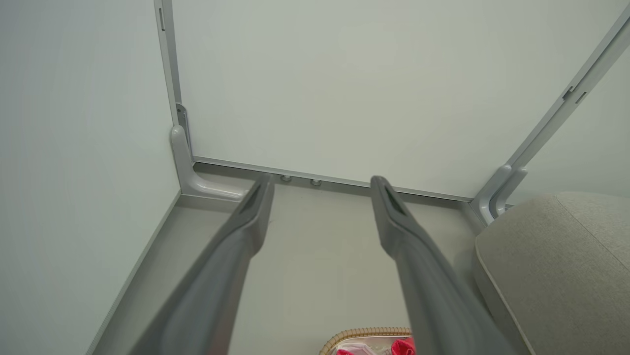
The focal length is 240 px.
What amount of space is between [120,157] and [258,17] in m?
0.362

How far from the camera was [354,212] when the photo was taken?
2.544 feet

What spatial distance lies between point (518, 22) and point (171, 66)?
758 mm

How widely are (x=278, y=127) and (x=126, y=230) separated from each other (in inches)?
15.55

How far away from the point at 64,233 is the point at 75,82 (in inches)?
6.83

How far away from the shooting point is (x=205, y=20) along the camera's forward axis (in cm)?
47.9

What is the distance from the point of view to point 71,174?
265mm

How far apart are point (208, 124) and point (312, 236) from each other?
0.412 m

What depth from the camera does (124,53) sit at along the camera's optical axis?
31.6cm

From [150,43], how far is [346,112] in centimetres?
42.4

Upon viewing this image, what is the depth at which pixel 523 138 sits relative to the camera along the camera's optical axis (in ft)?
2.238

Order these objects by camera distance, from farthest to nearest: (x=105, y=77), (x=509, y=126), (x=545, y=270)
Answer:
(x=509, y=126), (x=545, y=270), (x=105, y=77)

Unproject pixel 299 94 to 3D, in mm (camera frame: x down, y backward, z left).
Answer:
(-184, -587, 37)

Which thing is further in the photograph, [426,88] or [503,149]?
[503,149]

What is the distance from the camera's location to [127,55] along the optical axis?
12.73 inches

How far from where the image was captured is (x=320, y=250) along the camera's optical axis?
0.645m

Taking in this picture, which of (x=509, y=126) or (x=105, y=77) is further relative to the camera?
(x=509, y=126)

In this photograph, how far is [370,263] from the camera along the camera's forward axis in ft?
2.110

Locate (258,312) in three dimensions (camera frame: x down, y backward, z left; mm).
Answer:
(299, -499, 120)

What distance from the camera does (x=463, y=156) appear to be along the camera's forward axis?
2.350ft

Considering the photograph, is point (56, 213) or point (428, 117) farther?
point (428, 117)

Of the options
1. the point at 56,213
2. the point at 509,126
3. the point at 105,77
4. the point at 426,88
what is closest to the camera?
the point at 56,213

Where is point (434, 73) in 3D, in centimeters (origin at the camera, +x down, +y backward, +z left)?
(-22.8, -56.1, -28.1)
